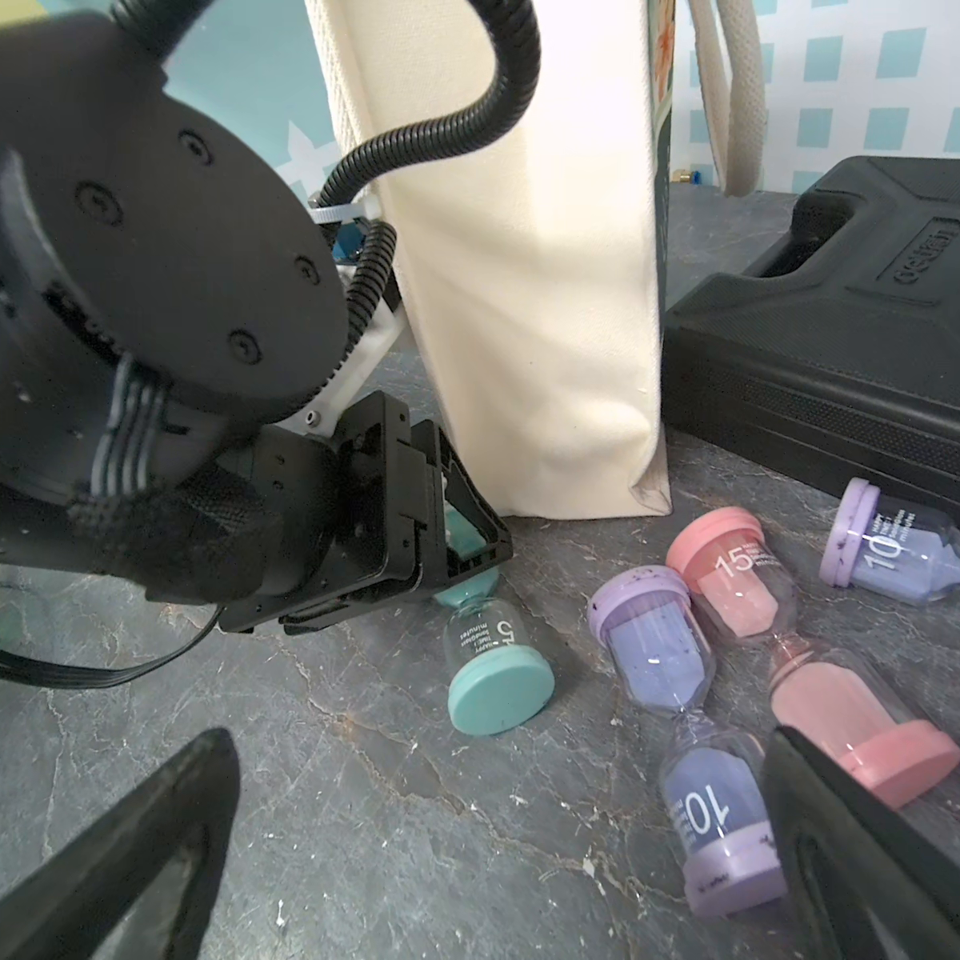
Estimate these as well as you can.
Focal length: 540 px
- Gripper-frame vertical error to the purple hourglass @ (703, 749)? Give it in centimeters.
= 6.8 down
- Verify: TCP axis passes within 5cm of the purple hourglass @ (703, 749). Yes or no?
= no
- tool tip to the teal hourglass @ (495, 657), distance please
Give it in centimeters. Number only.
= 11.4
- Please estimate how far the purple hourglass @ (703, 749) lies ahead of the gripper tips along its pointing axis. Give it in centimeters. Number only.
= 5.6
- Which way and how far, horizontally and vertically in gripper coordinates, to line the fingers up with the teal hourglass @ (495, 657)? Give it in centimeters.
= 0.4 left, 6.7 down
